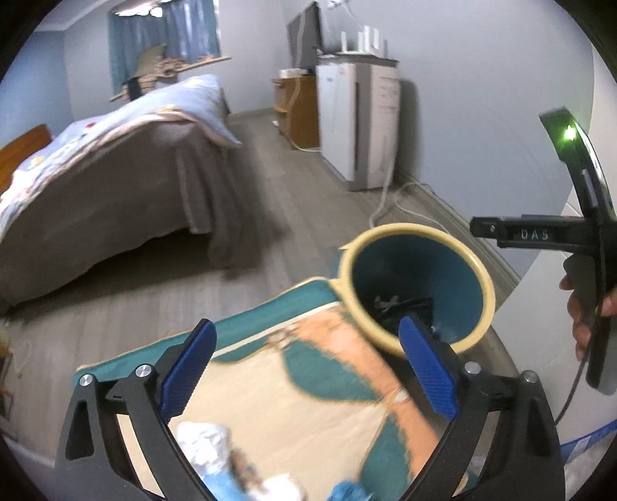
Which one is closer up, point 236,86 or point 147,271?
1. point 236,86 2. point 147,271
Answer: 2
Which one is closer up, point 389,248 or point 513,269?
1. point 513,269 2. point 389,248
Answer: 2
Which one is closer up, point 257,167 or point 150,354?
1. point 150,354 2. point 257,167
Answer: 1
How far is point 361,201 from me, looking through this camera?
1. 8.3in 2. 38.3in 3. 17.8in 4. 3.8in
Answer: 2
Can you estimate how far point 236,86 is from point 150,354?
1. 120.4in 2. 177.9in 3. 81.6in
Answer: 1
